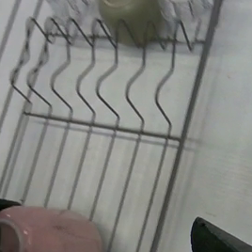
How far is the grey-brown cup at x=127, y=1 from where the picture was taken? The depth is 0.391 m.
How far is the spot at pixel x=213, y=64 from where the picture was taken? The depth is 0.420 m.
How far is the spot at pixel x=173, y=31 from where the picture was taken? The depth is 0.435 m.
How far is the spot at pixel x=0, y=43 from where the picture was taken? The depth is 0.545 m.
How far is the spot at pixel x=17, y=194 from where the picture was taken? The depth is 0.454 m.
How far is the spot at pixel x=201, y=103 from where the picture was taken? The depth is 0.410 m.
